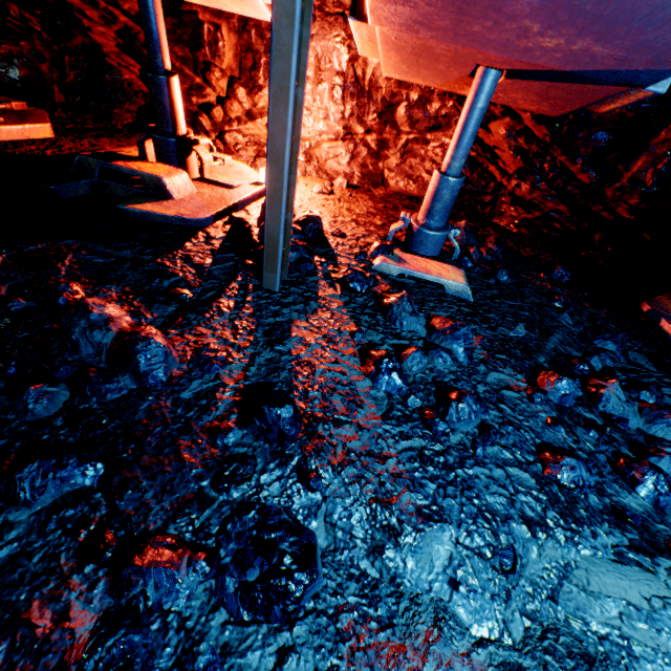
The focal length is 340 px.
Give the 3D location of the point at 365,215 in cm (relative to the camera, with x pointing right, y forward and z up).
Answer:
(34, 382, 137)

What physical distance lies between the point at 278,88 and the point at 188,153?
2.20m

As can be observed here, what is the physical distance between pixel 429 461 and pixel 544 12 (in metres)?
2.11

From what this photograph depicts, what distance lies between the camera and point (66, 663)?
85cm

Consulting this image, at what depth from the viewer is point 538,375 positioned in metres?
2.19

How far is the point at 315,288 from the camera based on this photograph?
2.36m

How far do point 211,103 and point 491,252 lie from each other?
14.5 ft

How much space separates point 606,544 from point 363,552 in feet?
3.58

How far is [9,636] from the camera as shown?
0.88m

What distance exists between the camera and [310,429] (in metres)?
1.50

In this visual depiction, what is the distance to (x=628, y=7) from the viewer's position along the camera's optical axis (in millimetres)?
1376

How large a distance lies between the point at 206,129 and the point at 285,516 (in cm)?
528

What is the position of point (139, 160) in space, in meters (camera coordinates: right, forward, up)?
(-1.72, 2.95, 1.53)

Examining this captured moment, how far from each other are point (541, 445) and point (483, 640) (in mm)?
973

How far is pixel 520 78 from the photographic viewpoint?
2277 millimetres

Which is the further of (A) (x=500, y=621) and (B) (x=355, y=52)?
(B) (x=355, y=52)

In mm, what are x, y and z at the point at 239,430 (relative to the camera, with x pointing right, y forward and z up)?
(-398, 1394, -394)

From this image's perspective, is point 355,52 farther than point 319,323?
Yes

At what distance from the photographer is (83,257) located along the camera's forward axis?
2.10 m

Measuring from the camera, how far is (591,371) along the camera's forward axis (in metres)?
2.40

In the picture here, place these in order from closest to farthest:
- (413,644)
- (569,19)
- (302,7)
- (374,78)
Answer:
(413,644) < (302,7) < (569,19) < (374,78)

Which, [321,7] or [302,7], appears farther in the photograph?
[321,7]

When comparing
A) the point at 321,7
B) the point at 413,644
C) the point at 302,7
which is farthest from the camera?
the point at 321,7
